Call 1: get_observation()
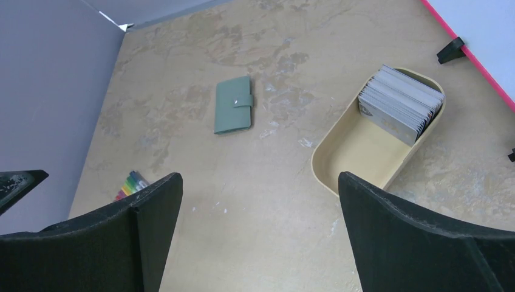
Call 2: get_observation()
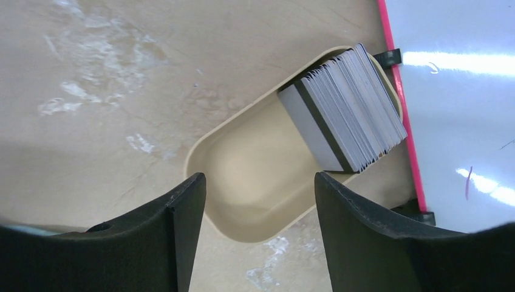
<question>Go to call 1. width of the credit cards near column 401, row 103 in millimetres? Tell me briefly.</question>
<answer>The credit cards near column 401, row 103: about 90 mm.</answer>
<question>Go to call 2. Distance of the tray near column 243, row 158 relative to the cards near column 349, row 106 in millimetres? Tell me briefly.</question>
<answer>Close to 106 mm.</answer>
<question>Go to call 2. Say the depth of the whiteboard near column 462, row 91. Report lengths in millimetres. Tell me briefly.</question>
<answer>I'd estimate 222 mm.</answer>
